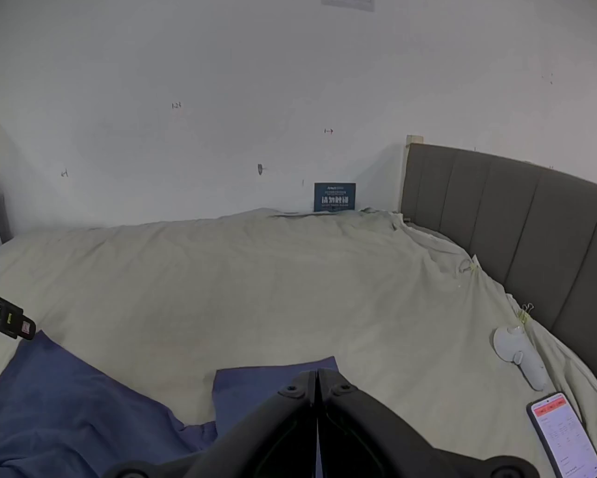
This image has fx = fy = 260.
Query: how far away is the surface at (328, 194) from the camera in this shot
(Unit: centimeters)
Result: The camera is 110.5 centimeters from the surface at (328, 194).
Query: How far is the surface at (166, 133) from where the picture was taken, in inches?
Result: Depth: 37.4 inches.
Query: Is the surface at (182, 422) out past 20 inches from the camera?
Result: no
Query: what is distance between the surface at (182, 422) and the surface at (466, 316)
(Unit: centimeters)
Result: Best guess: 48.8 centimeters.
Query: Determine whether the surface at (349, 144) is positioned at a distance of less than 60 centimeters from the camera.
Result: no
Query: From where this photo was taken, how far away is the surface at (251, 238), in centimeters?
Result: Roughly 77.8 centimeters from the viewpoint.
